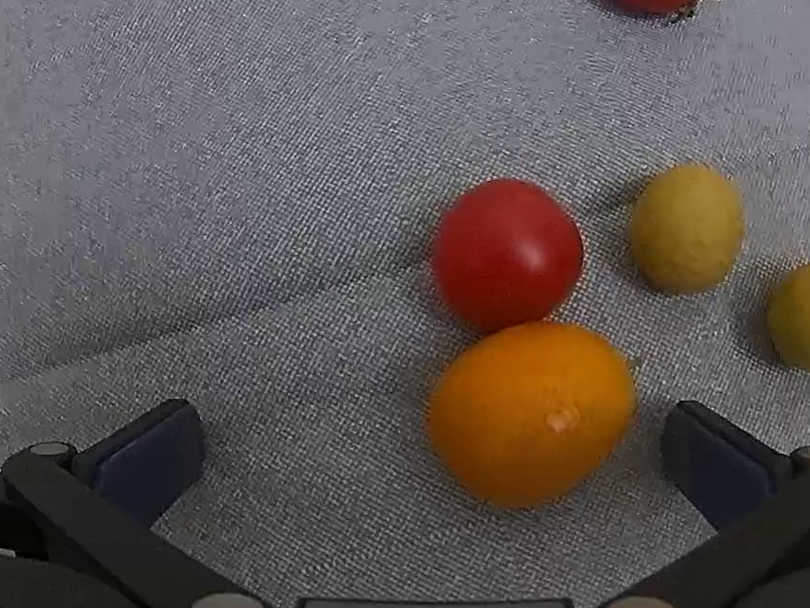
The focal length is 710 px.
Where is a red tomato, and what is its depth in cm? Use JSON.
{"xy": [508, 251], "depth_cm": 13.6}
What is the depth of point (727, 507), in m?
0.107
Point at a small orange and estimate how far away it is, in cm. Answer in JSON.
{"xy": [530, 409], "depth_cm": 12.1}
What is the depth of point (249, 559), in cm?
13.4
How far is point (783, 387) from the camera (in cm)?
14.6
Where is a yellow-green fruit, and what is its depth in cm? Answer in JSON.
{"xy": [687, 213], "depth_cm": 14.2}
